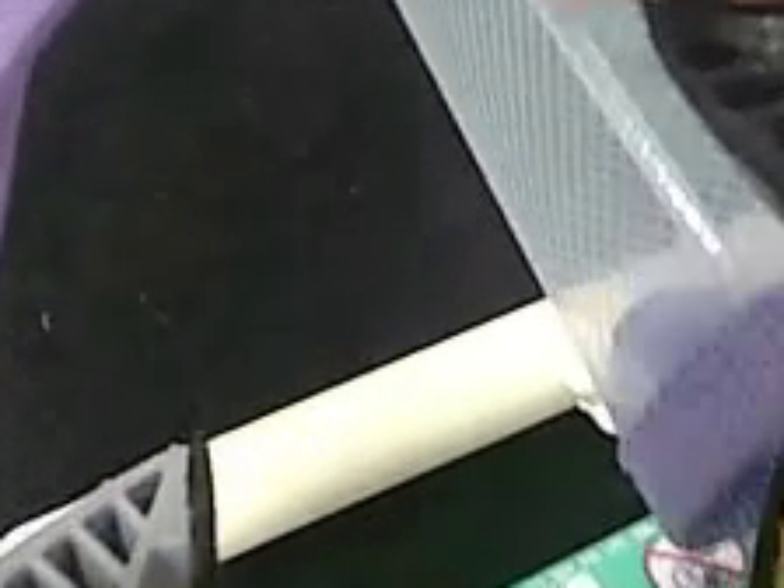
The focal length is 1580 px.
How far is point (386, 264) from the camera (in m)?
0.21
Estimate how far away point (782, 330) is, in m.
0.14
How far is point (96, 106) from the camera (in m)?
0.22
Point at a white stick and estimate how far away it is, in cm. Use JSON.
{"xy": [376, 418], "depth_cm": 19.0}
